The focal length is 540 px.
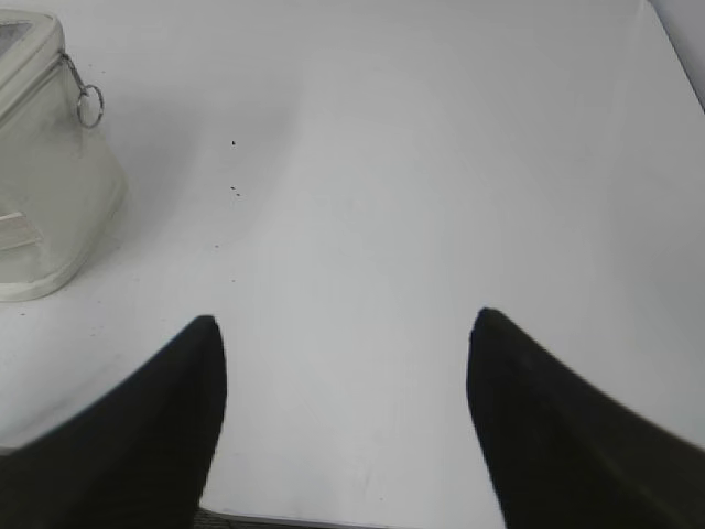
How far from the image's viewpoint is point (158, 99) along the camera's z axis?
556mm

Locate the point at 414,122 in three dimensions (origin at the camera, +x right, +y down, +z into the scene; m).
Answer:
(0.058, -0.119, 0.528)

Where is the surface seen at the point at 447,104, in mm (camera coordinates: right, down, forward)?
(93, -141, 545)

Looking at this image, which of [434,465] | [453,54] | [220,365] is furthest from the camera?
[453,54]

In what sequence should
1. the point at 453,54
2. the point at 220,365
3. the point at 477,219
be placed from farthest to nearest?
the point at 453,54 → the point at 477,219 → the point at 220,365

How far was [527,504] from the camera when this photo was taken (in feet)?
0.30

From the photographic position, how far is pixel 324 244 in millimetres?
440

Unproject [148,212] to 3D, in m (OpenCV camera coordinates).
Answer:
(-0.177, -0.028, 0.463)

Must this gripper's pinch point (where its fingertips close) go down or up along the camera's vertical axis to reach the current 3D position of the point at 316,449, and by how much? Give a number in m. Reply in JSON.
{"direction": "down", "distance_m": 0.104}

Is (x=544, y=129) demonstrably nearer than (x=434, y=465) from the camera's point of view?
No

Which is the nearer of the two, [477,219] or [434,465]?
[434,465]

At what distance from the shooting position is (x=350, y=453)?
0.34 meters

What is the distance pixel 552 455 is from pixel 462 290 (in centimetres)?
33.6

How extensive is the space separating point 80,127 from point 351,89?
10.65 inches

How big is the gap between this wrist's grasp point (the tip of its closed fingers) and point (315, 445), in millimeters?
246

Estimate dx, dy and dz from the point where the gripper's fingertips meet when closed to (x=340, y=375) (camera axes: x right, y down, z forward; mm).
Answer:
(-8, 64, 250)

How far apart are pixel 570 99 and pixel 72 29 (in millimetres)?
565

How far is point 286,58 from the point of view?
0.59m

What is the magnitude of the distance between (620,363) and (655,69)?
1.167 ft

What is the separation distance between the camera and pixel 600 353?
0.38 metres

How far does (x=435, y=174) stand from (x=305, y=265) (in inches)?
5.84

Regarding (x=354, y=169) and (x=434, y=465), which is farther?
(x=354, y=169)

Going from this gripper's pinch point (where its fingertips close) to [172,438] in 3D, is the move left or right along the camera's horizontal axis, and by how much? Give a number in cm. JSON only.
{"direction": "left", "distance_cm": 2.8}

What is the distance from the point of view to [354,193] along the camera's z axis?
1.551 feet

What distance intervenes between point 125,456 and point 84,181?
1.233ft

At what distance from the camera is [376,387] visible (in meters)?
0.37

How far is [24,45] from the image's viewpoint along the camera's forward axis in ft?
1.09
